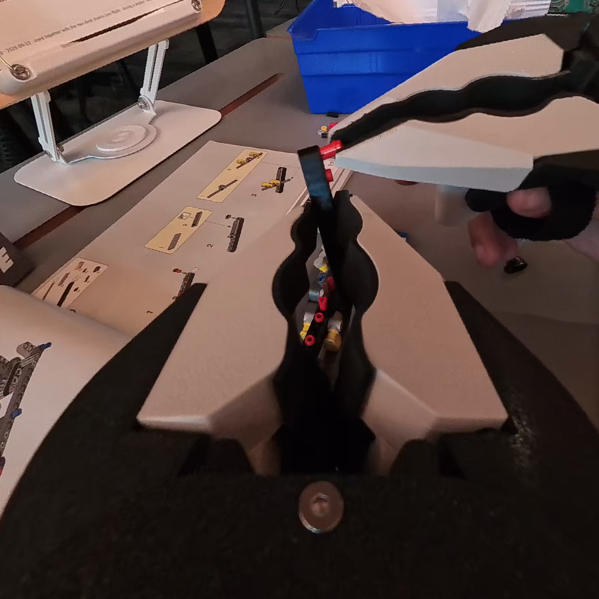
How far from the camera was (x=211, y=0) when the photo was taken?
0.388m

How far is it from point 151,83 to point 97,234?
0.792 feet

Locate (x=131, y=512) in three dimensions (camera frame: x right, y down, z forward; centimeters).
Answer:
(-2.2, 2.7, 5.5)

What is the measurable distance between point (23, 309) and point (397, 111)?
0.279 meters

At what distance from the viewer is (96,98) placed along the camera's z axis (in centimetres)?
220.9

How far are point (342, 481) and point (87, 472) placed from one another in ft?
0.130

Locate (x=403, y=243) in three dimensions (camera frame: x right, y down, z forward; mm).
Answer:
(31, -17, 105)

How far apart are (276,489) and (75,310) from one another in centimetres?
29.7

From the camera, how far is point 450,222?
160mm

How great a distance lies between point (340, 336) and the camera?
24.3cm

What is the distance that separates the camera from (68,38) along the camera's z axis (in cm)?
30.7

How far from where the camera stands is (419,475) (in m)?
0.059

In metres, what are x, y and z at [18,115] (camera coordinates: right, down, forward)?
(-1.405, -0.950, 1.861)

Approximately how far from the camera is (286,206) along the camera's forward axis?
34.3 cm

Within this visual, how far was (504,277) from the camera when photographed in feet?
0.849

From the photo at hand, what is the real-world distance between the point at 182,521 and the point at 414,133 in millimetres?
116

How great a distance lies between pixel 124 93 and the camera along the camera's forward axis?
86.44 inches
